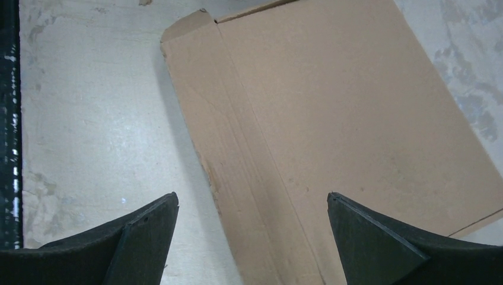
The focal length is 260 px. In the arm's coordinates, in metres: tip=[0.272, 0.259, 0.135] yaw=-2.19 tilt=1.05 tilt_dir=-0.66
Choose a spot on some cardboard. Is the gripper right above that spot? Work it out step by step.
Cardboard: at (322, 113)
Going straight down, the gripper lands at: (247, 196)
Gap right in the image ~ 0.065 m
Gap up in the image ~ 0.073 m
Image right, in the arm's axes = (cos(yaw), sin(yaw)) = (cos(-2.19), sin(-2.19)) = (-0.580, -0.814)
Image up, in the arm's axes = (-sin(yaw), cos(yaw)) = (0.814, -0.580)
Move = gap right * image right + gap up * image up = 0.065 * (-0.580, -0.814) + 0.073 * (0.814, -0.580) = (0.022, -0.095) m
Target = tip + move = (0.272, 0.259) + (0.022, -0.095) = (0.294, 0.164) m
Distance to move = sqrt(0.022**2 + (-0.095)**2) = 0.098 m
Lined up (within 0.02 m)? 0.098 >= 0.02, so no
